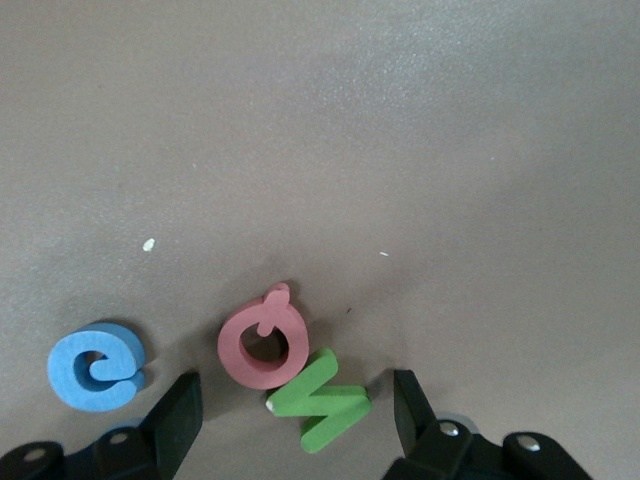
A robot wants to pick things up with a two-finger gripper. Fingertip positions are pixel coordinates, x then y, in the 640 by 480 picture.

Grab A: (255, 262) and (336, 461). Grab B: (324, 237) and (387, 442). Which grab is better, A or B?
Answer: A

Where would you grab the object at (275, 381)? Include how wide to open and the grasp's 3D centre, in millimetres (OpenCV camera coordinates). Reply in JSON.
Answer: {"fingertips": [[232, 410], [352, 329]], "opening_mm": 57, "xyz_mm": [-12, 49, 148]}

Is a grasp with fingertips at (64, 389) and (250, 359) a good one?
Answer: No

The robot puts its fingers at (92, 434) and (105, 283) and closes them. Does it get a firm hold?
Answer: Yes

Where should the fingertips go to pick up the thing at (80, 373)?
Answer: [[46, 312], [157, 412]]

